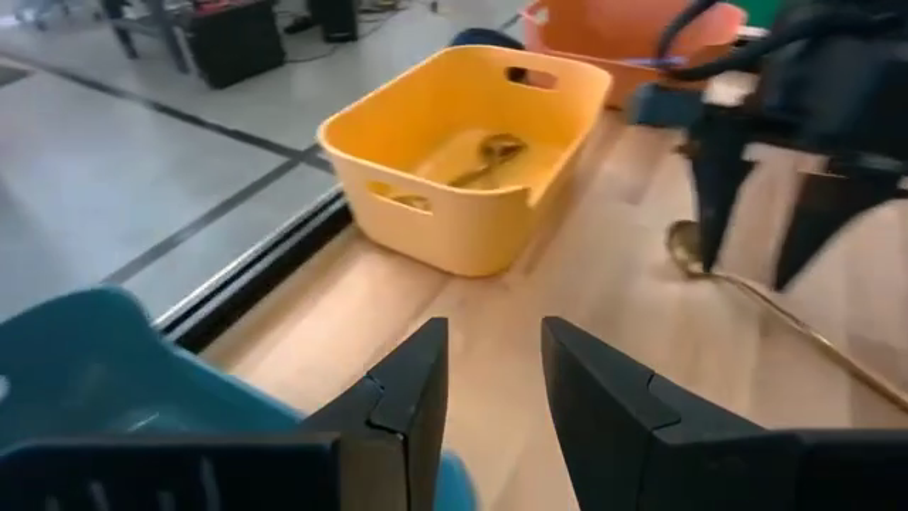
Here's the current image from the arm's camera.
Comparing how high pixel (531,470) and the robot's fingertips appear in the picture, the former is lower.
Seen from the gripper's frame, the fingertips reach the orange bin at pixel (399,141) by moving 2.3in to the left, 0.7in up and 11.2in forward.
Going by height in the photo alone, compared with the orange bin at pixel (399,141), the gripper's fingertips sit lower.
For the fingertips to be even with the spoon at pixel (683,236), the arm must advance 7.8in.
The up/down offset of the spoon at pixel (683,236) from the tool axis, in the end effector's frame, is 1.3in down.
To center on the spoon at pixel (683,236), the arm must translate right.
